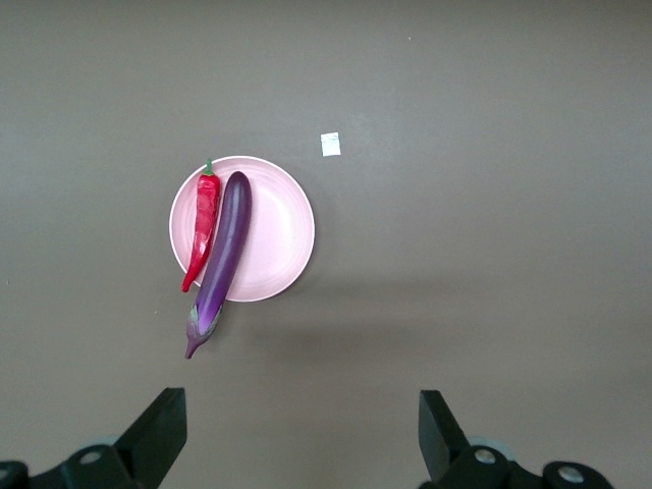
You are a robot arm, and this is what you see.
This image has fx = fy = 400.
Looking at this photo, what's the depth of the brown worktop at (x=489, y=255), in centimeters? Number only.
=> 55.1
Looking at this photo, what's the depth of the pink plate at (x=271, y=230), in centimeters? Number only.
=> 55.1
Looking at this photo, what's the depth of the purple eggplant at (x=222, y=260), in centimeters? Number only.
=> 50.1
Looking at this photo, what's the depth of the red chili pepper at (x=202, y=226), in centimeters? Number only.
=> 52.8
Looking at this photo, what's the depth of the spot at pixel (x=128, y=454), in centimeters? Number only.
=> 11.2
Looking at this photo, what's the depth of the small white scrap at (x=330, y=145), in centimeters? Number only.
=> 54.0
